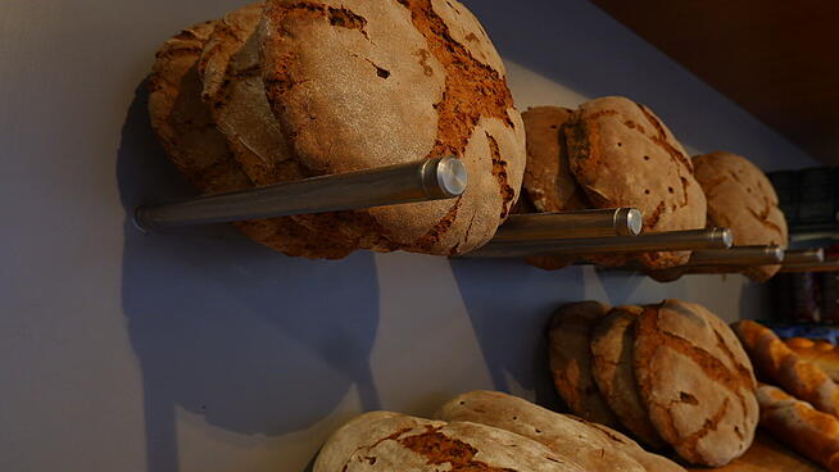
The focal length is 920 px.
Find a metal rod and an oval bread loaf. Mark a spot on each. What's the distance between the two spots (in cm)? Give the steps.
Metal rod: pixel (317, 195), depth ≈ 80.5 cm
Oval bread loaf: pixel (695, 382), depth ≈ 138.1 cm
Offset across the image ≈ 51.8 cm
Depth offset = 138.1 − 80.5 = 57.6 cm
Total distance = √(offset across the image² + depth offset²) = √(51.8² + 57.6²) = 77.5 cm
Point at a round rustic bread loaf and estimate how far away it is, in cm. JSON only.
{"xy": [203, 137], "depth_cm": 95.7}
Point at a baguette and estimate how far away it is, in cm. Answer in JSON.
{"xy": [801, 379], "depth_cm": 169.5}
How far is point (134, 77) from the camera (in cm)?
100.5
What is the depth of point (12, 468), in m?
0.920
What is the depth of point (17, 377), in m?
0.923
